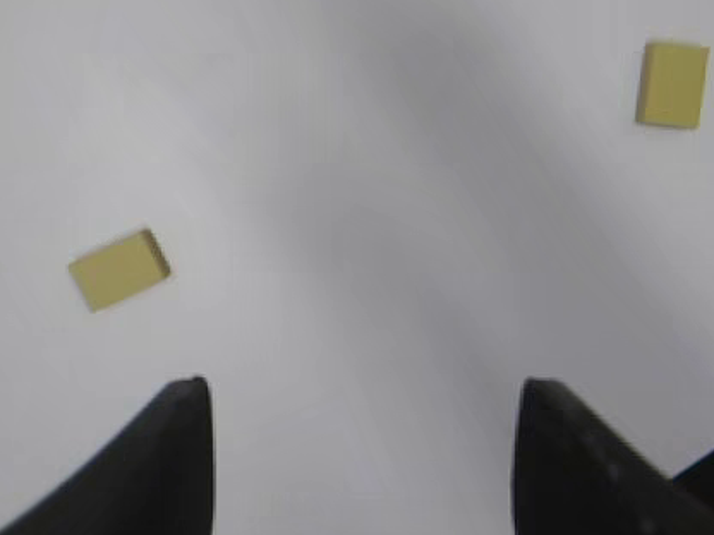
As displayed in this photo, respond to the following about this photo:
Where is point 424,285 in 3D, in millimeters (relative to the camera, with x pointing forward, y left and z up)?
(342, -27, -7)

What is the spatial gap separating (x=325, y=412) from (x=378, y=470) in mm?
33

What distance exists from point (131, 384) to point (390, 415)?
10.6 centimetres

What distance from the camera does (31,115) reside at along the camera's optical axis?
1.076 ft

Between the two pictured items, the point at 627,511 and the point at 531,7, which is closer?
the point at 627,511

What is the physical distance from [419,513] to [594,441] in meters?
0.270

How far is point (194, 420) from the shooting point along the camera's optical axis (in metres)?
0.107

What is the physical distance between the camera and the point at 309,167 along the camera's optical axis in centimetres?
33.4

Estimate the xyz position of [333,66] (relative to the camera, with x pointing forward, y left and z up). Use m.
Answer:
(0.328, 0.009, 0.079)

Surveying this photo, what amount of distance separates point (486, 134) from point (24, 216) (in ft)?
0.611

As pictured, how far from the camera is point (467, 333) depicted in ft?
1.134

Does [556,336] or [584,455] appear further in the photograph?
[556,336]

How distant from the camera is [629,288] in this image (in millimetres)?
344

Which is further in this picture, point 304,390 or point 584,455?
point 304,390

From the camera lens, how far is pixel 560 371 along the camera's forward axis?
34.9cm

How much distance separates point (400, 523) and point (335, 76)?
18.5 centimetres

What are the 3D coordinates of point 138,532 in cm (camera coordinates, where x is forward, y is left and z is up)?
(8.7, 2.2, -2.7)

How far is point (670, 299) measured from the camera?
345 mm

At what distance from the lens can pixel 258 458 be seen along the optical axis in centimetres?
35.1

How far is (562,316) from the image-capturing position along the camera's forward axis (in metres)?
0.345

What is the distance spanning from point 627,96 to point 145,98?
19.0cm
